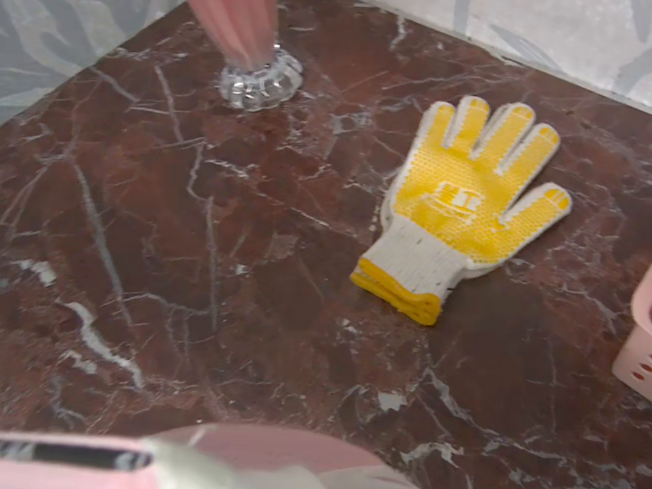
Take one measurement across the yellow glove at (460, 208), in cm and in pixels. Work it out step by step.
Real size ≈ 13.2 cm
Edge pixels: (395, 177), (530, 241)
Apparent size = √((530 − 395)² + (241 − 177)²) = 149 px
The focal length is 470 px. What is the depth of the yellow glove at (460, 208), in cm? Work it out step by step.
Distance from the camera = focal length × real size / apparent size = 470 × 13.2 / 149 = 41.6 cm
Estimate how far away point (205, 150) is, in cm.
48.9
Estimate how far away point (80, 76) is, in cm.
57.1
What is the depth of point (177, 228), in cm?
43.8
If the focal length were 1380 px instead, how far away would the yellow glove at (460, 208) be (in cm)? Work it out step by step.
Distance from the camera = focal length × real size / apparent size = 1380 × 13.2 / 149 = 122.3 cm
